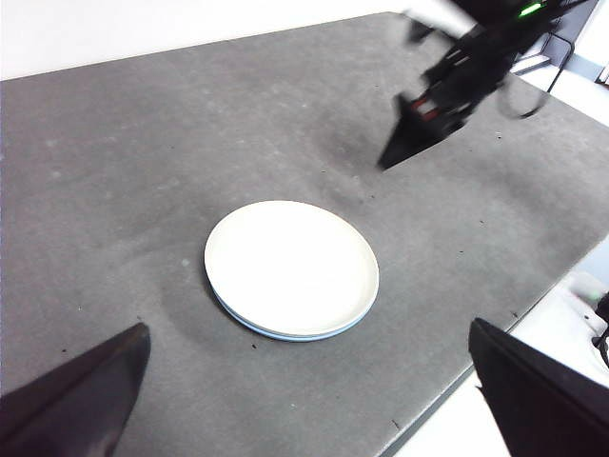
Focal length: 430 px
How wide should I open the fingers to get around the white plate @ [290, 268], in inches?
That'd be about 8.0 in.

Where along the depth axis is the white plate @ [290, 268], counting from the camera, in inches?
It's about 20.4 in away.

